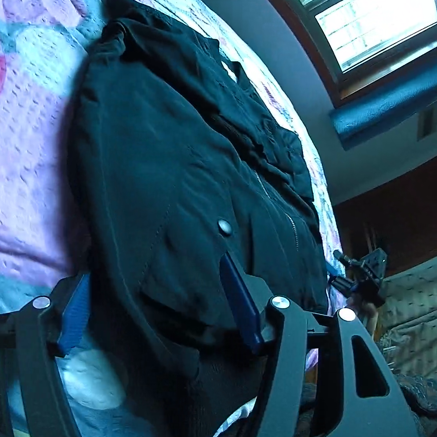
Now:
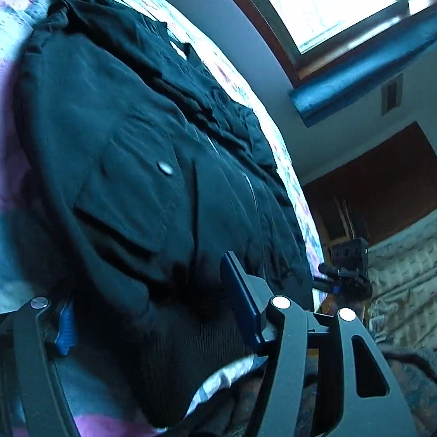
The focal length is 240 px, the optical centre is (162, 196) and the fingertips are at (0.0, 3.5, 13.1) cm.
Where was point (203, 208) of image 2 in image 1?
[257, 270]
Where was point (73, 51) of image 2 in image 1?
[132, 87]
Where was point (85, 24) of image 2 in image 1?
[144, 51]
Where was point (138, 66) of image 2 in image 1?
[197, 101]
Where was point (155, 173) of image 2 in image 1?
[215, 236]
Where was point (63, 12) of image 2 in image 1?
[120, 38]
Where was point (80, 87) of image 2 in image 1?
[142, 133]
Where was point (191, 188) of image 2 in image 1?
[246, 247]
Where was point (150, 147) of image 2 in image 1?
[210, 202]
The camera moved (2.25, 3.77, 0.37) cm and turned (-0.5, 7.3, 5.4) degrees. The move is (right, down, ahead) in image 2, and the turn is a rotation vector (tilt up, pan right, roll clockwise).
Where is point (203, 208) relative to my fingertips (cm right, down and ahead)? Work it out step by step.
In image 1: (257, 270)
Lens distortion: too large to triangulate
Depth by eye: about 15.0 cm
Right of the camera = (x - centre x) * depth / focal length = (203 - 162) * 15.0 / 240 = 2.6 cm
Down from the camera = (y - centre y) * depth / focal length = (208 - 196) * 15.0 / 240 = 0.8 cm
Offset = (right, down, depth) - fingertips = (2.6, 0.8, 15.0) - (0.0, 3.5, 13.1) = (2.6, -2.7, 1.9) cm
Between the fingers? no
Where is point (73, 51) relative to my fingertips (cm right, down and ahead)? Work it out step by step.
In image 1: (132, 87)
Lens distortion: too large to triangulate
Depth by eye: about 16.2 cm
Right of the camera: about -7.4 cm
Down from the camera: about -12.0 cm
Offset = (right, down, depth) - fingertips = (-7.4, -12.0, 16.2) - (0.0, 3.5, 13.1) = (-7.4, -15.5, 3.1) cm
Between the fingers? no
